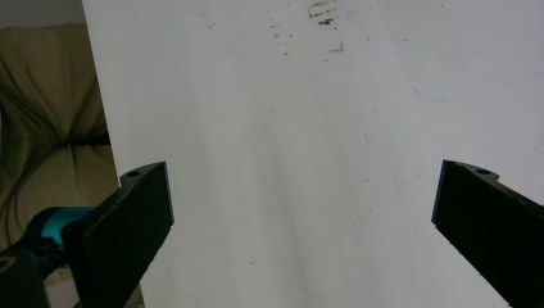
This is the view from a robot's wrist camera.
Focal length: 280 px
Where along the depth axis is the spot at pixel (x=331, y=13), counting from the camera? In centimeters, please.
~29.4 cm

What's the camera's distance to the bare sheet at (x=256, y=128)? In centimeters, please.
~27.0 cm

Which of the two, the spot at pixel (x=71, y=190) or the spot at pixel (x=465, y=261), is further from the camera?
the spot at pixel (x=71, y=190)

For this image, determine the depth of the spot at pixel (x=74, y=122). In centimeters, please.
~43.6 cm

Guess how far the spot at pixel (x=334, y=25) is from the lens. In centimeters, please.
~29.2 cm

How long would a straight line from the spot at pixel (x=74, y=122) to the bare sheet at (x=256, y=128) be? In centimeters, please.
~34.2 cm

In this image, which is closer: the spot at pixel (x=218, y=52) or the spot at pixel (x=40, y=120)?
the spot at pixel (x=218, y=52)

